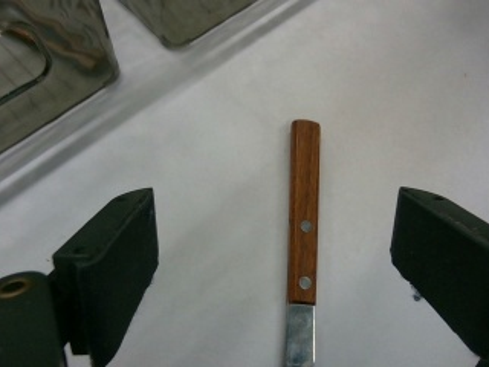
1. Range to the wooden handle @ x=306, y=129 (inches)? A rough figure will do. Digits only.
7
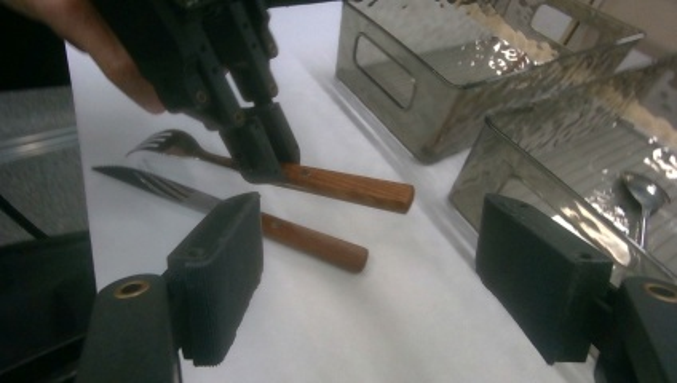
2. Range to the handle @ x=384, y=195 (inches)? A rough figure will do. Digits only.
7
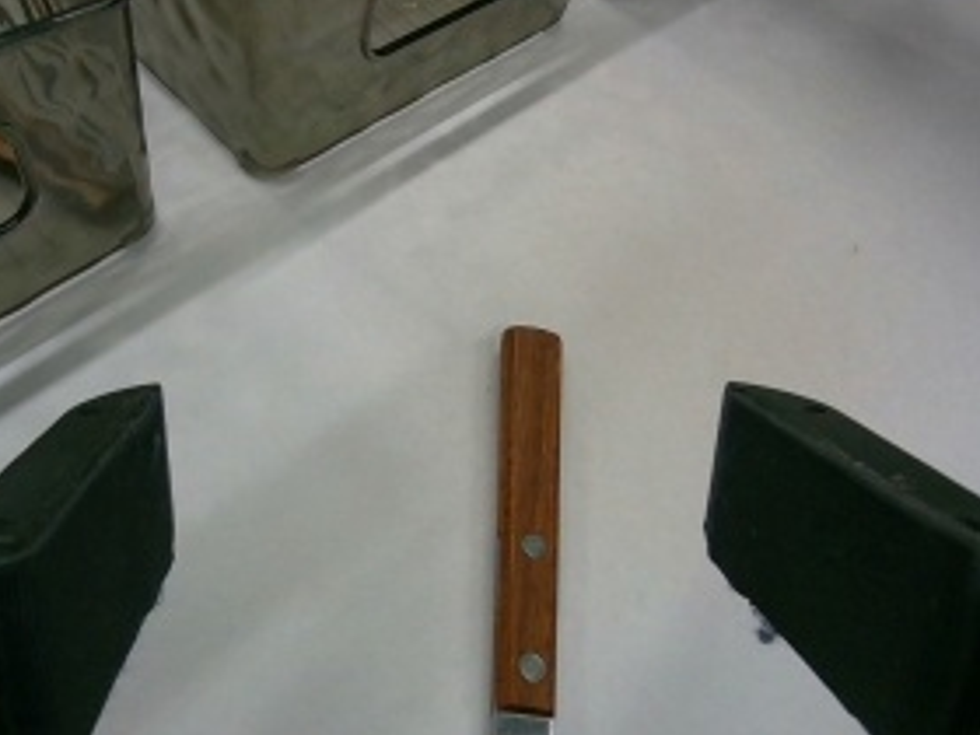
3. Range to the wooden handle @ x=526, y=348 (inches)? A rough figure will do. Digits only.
8
